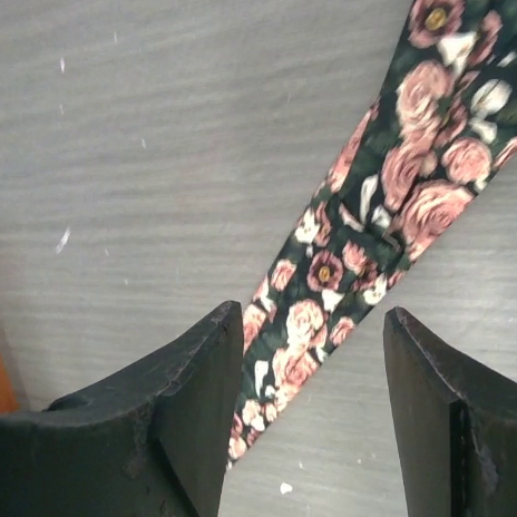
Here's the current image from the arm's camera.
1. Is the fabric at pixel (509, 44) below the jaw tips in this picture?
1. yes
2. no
2
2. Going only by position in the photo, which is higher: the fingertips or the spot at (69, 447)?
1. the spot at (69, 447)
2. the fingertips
2
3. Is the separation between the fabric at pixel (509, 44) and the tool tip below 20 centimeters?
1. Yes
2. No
1
